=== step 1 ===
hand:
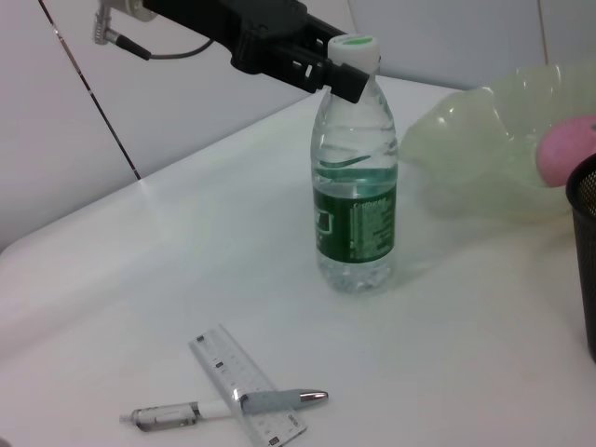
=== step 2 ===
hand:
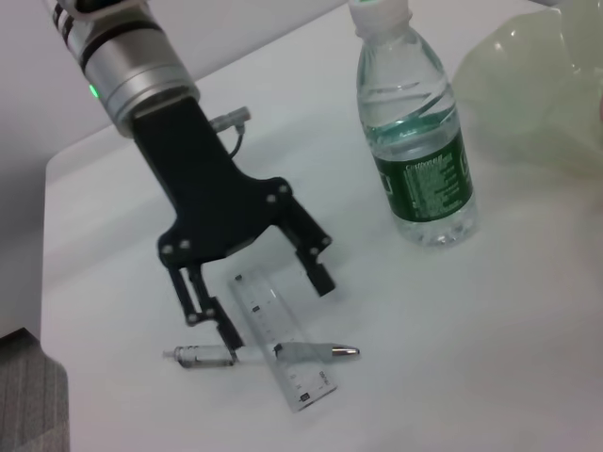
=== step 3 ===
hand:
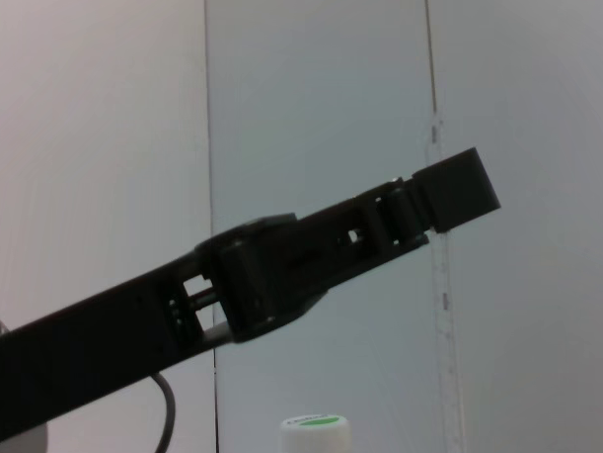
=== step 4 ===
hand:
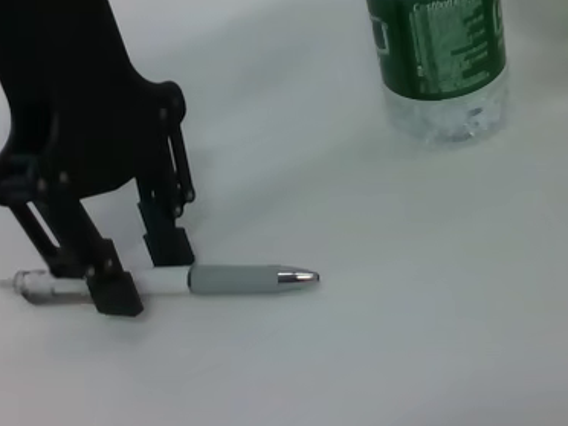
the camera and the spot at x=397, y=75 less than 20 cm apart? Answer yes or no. no
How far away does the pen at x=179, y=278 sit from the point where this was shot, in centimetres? 39.5 cm or so.
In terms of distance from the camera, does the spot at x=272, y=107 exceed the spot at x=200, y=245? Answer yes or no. yes
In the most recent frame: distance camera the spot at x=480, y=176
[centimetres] The spot at x=480, y=176 sits about 41.0 cm away.
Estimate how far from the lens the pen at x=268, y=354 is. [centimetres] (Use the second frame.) I'd estimate 38.2 cm.
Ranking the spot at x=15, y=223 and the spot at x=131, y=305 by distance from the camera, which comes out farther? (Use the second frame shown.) The spot at x=15, y=223 is deeper.
